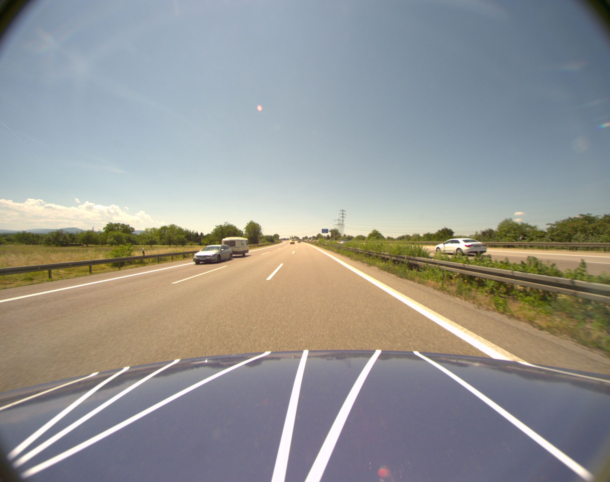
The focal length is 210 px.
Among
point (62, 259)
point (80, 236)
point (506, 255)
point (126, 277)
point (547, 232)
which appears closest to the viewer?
point (126, 277)

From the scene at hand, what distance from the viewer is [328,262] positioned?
1539 cm

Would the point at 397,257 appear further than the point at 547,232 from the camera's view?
No

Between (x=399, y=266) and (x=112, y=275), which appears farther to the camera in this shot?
(x=112, y=275)

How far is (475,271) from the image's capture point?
235 inches

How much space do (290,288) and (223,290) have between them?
2.40 metres

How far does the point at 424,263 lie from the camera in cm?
851

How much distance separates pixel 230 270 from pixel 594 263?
66.0ft

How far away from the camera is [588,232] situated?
785 inches

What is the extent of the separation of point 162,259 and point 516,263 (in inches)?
1135

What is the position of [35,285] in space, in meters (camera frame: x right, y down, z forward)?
(-12.07, 1.88, 9.56)

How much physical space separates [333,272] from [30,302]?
10796 millimetres

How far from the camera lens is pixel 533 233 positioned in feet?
82.2

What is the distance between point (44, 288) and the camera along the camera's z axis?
9.12 meters

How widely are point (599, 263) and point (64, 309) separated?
23.4 metres

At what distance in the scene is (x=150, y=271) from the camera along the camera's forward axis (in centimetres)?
1350

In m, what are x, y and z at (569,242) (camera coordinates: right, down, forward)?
(26.23, -0.14, 21.33)

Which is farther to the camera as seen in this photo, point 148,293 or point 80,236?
point 80,236

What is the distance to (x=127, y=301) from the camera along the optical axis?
6488 millimetres

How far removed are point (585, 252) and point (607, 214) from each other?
66.0 m

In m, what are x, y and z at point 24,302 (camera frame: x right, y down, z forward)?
(-9.00, 1.89, 6.85)

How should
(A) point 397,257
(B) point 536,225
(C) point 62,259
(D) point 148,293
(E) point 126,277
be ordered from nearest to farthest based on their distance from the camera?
(D) point 148,293
(A) point 397,257
(E) point 126,277
(C) point 62,259
(B) point 536,225

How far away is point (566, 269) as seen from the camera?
10282 millimetres
